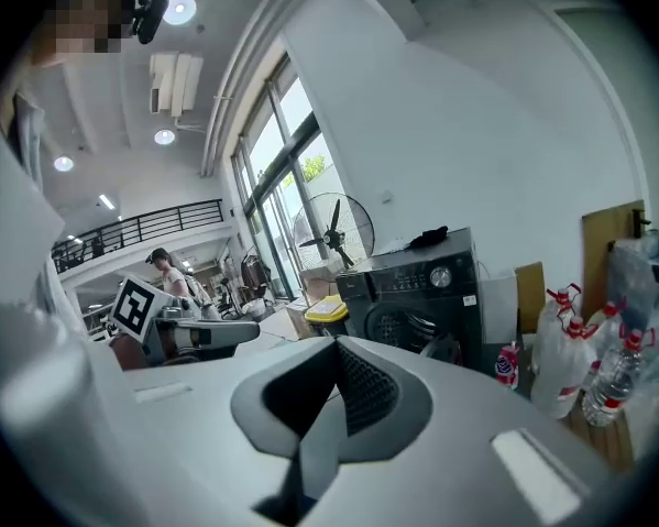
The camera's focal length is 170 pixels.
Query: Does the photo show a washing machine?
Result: yes
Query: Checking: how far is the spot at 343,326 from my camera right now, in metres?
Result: 1.15 m
